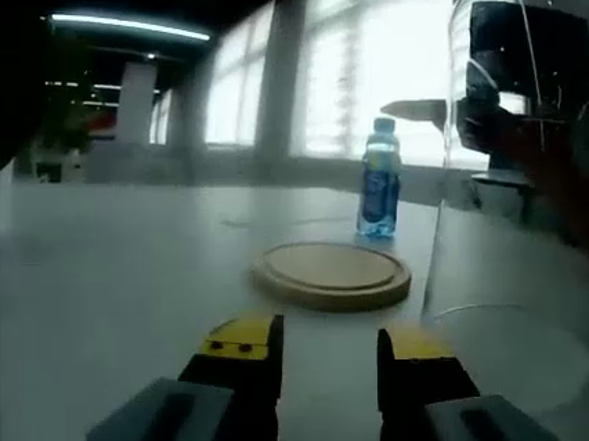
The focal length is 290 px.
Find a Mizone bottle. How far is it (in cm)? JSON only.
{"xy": [375, 180], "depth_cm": 51.7}
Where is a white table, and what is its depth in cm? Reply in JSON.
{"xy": [96, 274], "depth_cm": 22.1}
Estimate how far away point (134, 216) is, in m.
0.50
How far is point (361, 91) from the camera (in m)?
1.88
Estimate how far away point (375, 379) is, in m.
0.15
